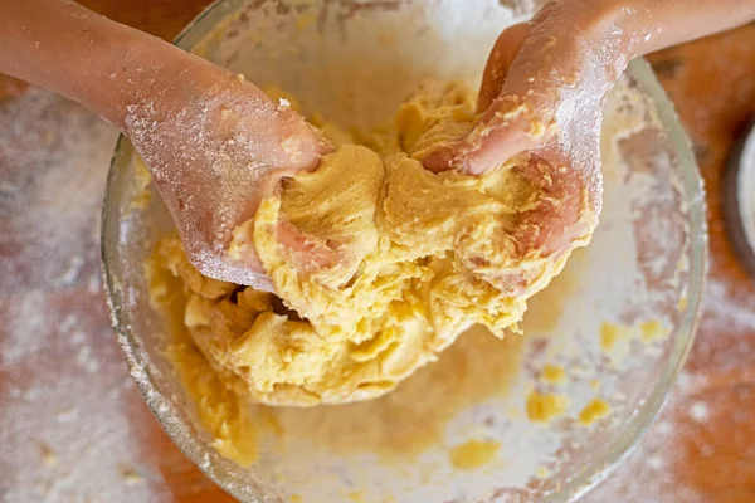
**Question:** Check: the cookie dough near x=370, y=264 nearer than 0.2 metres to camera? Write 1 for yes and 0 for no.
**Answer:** 0

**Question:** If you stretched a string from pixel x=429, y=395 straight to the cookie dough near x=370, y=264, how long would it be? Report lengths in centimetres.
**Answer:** 11.8 centimetres.

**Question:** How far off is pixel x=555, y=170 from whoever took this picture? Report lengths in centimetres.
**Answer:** 36.8 centimetres.

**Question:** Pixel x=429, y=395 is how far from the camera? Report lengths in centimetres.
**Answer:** 48.9 centimetres.

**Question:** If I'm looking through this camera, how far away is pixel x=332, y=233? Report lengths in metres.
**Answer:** 0.377 metres.

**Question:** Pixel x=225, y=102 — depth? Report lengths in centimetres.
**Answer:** 36.0 centimetres.

